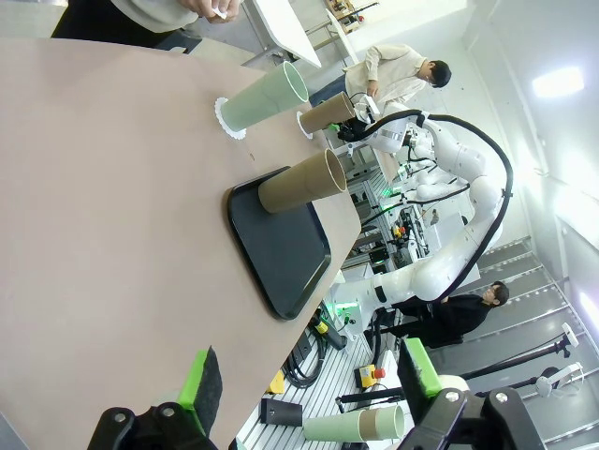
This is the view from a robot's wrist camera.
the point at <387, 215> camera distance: 250.7 centimetres
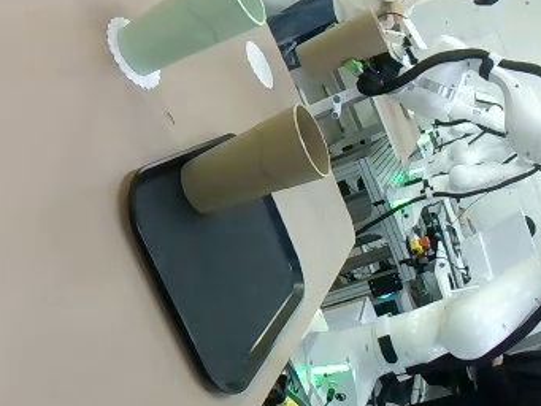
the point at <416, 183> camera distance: 288.3 centimetres
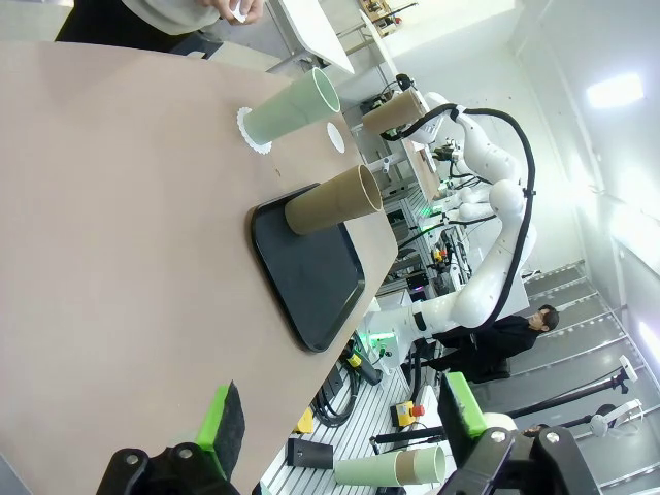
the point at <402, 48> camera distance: 365.6 centimetres
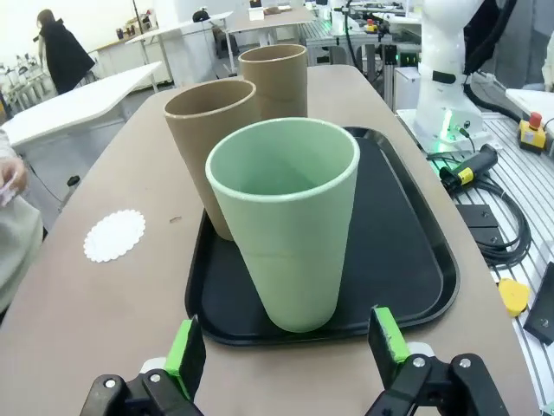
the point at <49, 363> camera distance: 24.4 centimetres
